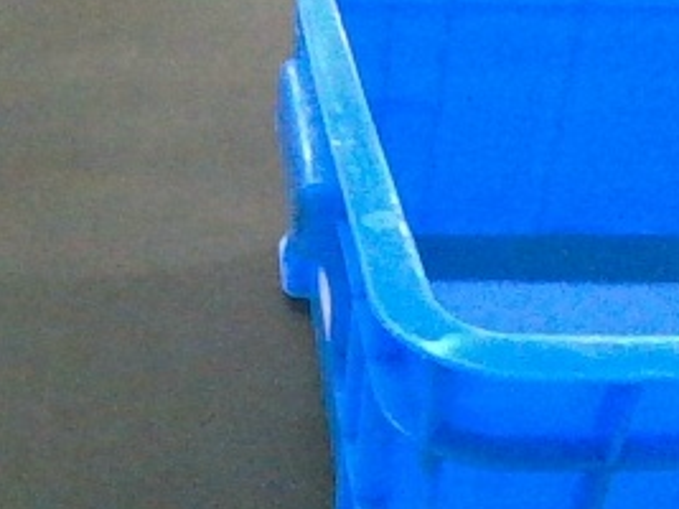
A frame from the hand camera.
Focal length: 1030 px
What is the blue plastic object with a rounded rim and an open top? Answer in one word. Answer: Bin
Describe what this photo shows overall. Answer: The photo is a close view of one rounded corner of a blue plastic container with an open top. It rests on a plain, dark brownish-grey surface that fills the left side of the picture. The image is soft and grainy.
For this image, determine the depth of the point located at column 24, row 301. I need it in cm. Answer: 51.3
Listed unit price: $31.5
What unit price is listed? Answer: $31.5
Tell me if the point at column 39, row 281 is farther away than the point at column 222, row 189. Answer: no
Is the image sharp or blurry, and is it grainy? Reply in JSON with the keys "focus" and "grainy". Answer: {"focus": "blurry", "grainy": true}
